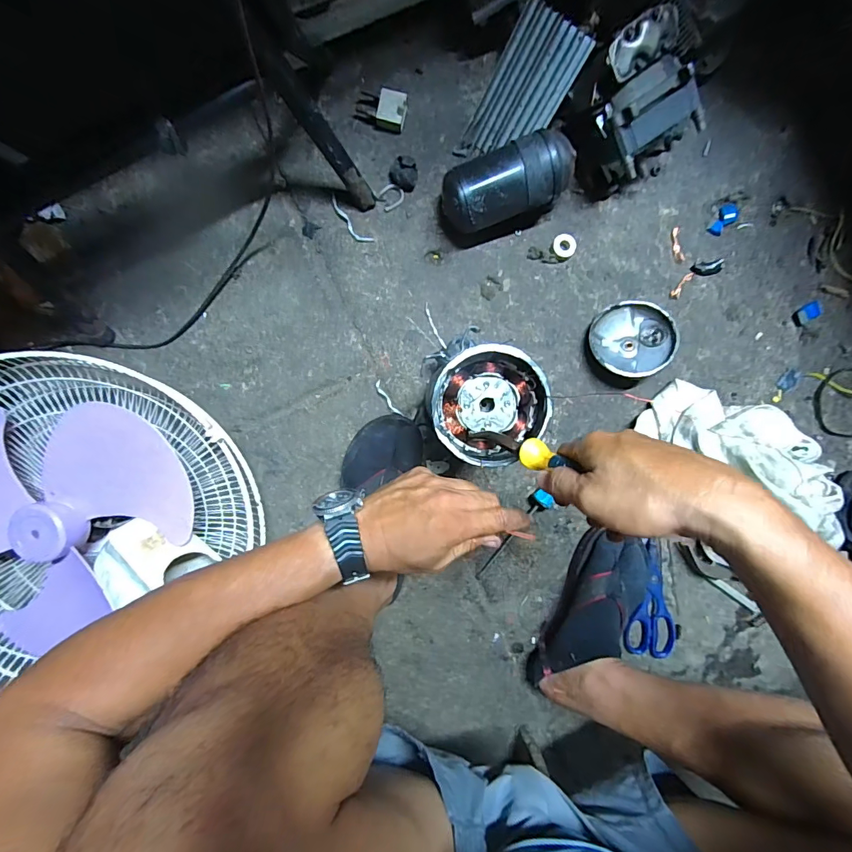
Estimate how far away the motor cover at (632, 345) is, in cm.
57.5
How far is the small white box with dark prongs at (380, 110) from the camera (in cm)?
56.1
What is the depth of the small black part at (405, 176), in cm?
57.2
